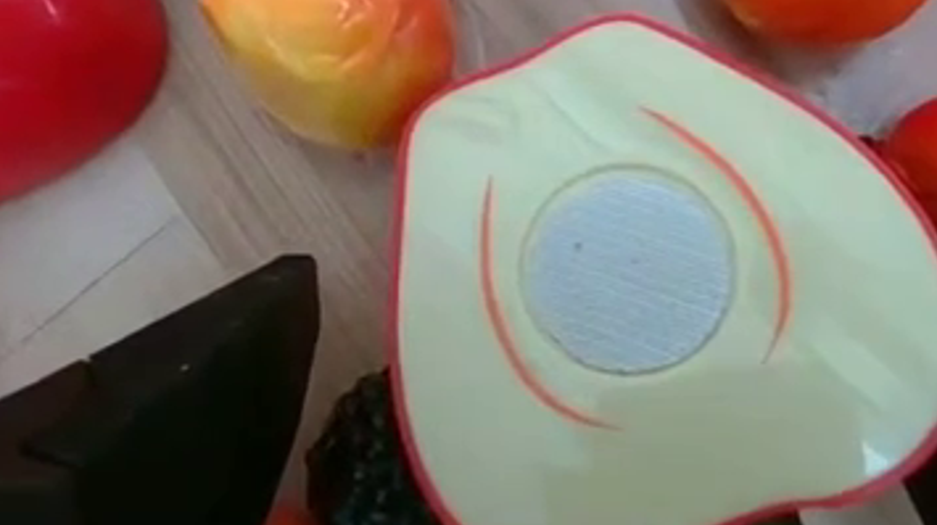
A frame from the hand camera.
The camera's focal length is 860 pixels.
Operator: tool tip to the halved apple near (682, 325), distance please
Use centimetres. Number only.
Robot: 3.2
